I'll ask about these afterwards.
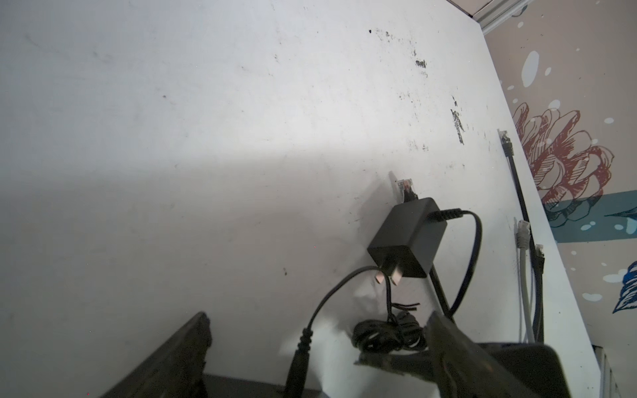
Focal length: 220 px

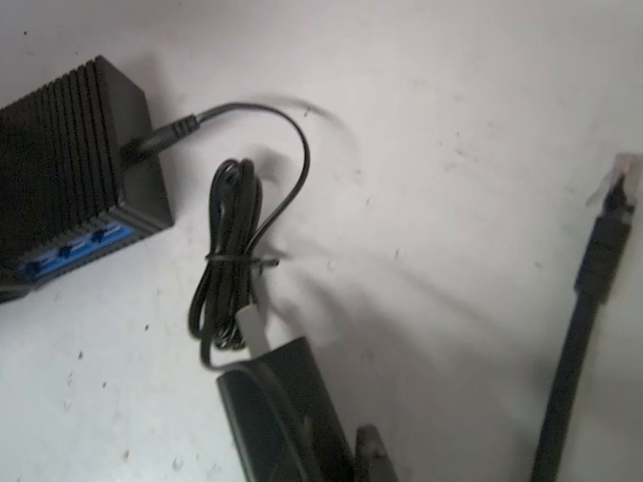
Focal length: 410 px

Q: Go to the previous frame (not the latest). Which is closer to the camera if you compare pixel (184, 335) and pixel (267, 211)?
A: pixel (184, 335)
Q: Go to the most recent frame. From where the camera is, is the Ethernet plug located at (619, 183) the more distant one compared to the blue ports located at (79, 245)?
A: No.
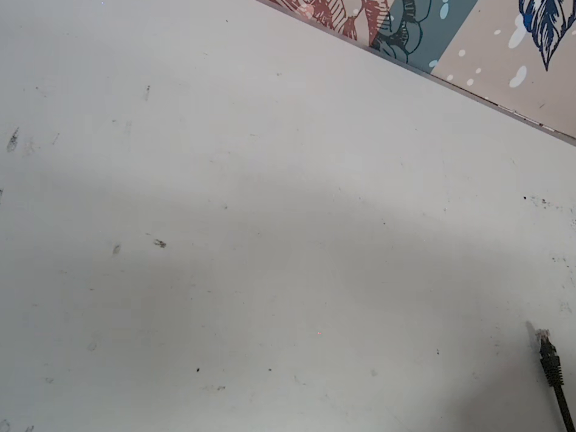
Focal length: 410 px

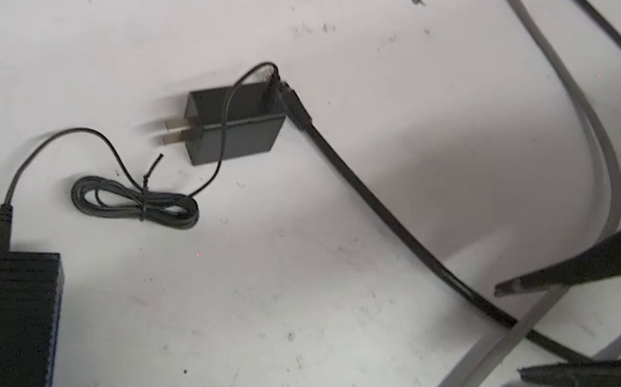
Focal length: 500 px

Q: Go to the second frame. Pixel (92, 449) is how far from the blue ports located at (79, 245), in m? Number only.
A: 0.068
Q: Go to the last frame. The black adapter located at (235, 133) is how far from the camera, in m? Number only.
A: 0.264
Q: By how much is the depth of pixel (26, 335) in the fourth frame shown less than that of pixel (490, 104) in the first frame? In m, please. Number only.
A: 0.225
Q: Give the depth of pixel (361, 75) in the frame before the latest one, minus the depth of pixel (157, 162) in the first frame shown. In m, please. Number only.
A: 0.316
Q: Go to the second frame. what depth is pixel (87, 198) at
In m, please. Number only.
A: 0.150
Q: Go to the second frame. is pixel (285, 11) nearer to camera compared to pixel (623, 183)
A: No.
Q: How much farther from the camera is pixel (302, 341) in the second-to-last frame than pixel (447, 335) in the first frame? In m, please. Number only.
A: 0.177
